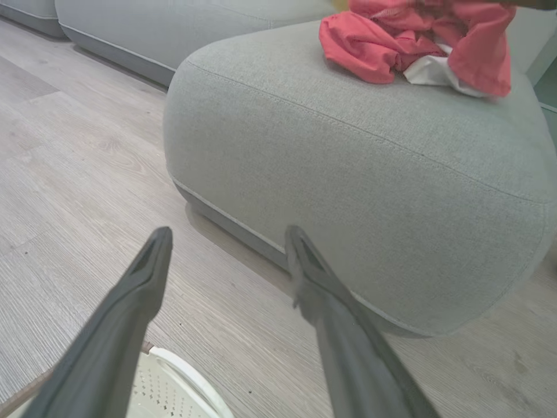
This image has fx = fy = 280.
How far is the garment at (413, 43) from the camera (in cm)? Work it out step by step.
Real span ≈ 22.7 cm
Edges: (319, 37), (508, 50)
Span in pixels = √((508 - 319)² + (50 - 37)²) = 189 px
Distance = focal length × real span / span in pixels = 280 × 22.7 / 189 = 33.6 cm
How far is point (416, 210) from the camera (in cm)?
32.8
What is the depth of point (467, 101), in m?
0.359
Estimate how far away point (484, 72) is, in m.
0.338
